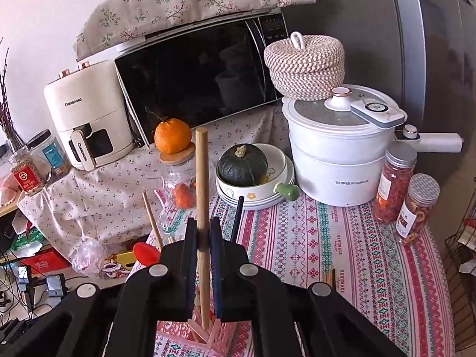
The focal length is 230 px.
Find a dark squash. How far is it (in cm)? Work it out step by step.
Pixel: (242, 165)
Endpoints: (217, 165), (267, 165)
Apparent size = 267 - 217 = 50 px
Actual size: about 10.2 cm
Distance from the camera = focal length * actual size / apparent size = 230 * 10.2 / 50 = 46.9 cm
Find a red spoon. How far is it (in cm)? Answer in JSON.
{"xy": [146, 253], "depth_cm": 23.9}
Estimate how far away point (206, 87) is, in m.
0.556
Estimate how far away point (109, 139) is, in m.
0.617
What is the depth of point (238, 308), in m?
0.066
